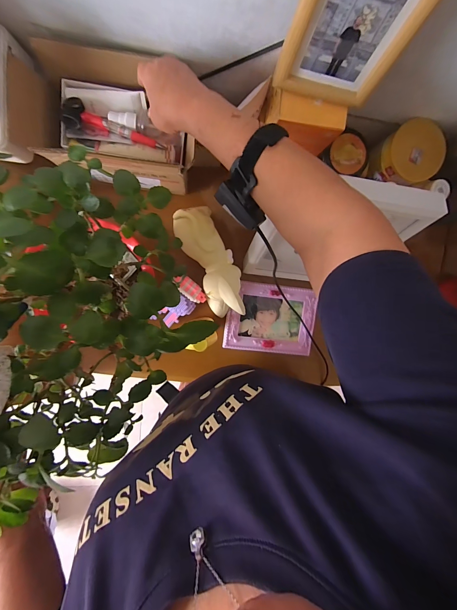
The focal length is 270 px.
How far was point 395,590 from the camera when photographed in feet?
0.397

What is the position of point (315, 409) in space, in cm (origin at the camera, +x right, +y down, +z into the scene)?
(6.3, 7.5, 19.9)

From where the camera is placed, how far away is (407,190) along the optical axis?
412 mm

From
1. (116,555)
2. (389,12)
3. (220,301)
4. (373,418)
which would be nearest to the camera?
(373,418)

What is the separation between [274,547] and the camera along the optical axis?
150 millimetres

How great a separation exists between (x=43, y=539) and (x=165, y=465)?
0.246 meters

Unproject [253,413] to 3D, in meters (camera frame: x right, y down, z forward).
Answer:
(0.021, 0.090, 0.227)

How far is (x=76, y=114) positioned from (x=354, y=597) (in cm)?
57.1

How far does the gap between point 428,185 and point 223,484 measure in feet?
1.917

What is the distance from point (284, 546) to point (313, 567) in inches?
0.64

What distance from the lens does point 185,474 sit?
0.725ft

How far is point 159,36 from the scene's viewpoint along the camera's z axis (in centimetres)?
35.1

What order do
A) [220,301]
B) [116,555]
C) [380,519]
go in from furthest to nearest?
[220,301]
[116,555]
[380,519]

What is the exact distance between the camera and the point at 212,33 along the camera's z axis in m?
0.341

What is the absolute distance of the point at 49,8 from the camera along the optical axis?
32.9 centimetres

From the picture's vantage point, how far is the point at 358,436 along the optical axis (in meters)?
0.164

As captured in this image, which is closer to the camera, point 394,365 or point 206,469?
point 394,365

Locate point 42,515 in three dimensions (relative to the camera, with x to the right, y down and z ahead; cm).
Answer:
(-23.6, 26.6, 34.6)

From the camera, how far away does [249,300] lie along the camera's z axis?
24.50 inches

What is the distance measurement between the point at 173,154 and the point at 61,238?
0.277 meters

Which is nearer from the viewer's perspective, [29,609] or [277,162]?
[277,162]

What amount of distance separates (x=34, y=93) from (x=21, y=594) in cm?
63.0

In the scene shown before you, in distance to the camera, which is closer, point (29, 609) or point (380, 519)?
point (380, 519)
